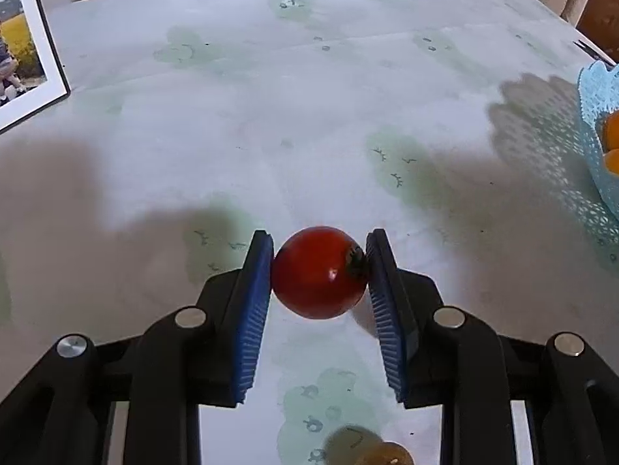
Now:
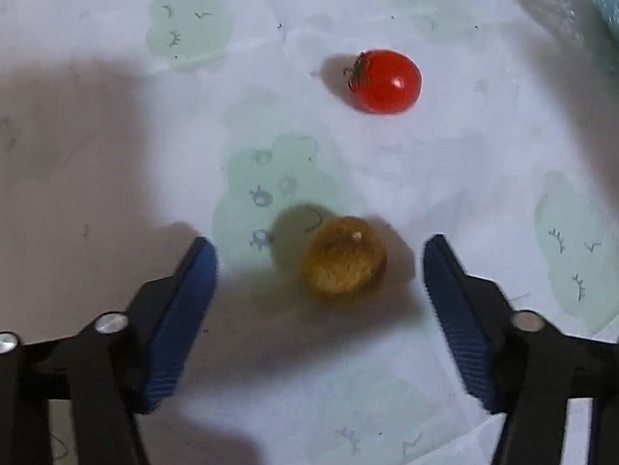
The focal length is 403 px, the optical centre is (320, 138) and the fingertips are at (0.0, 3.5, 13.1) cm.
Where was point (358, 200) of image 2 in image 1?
[389, 418]
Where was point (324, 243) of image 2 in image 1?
out of view
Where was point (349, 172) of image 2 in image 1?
[381, 396]
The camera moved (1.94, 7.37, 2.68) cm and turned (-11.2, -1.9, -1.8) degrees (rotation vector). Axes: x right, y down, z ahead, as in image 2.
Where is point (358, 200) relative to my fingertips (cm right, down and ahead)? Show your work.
Match in image 1: (389, 418)
Lens distortion: too large to triangulate
Estimated depth: about 14.0 cm
Right of the camera = (x - centre x) * depth / focal length = (358 - 320) * 14.0 / 403 = 1.3 cm
Down from the camera = (y - centre y) * depth / focal length = (200 - 138) * 14.0 / 403 = 2.2 cm
Offset = (right, down, depth) - fingertips = (1.3, 2.2, 14.0) - (0.0, 3.5, 13.1) = (1.3, -1.3, 0.9) cm
Between the fingers? maybe
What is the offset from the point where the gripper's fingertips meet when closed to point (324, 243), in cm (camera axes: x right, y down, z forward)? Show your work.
Match in image 1: out of view, so can't triangulate
Estimated depth: about 11.1 cm
Right of the camera = (x - centre x) * depth / focal length = (324 - 320) * 11.1 / 403 = 0.1 cm
Down from the camera = (y - centre y) * depth / focal length = (243 - 138) * 11.1 / 403 = 2.9 cm
Offset = (right, down, depth) - fingertips = (0.1, 2.9, 11.1) - (0.0, 3.5, 13.1) = (0.1, -0.6, -2.0) cm
Between the fingers? maybe
